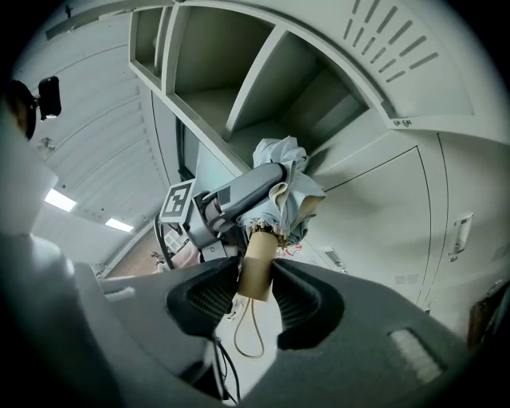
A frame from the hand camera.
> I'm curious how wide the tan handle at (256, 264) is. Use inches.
1.0 in.
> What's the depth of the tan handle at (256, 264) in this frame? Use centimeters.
10.2 cm.
